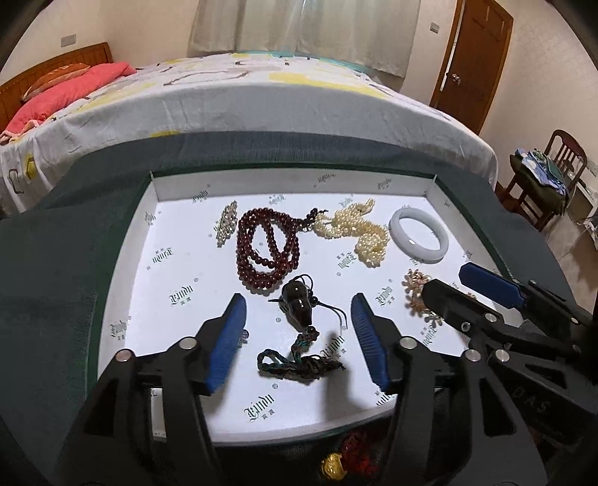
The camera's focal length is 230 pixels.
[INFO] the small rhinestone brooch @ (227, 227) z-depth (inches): 7.3
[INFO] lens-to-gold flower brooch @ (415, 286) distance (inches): 6.6
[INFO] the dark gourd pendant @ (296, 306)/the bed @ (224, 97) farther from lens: bed
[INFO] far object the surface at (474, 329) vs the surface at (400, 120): surface at (400, 120)
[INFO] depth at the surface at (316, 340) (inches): 5.0
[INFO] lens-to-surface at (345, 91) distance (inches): 14.1
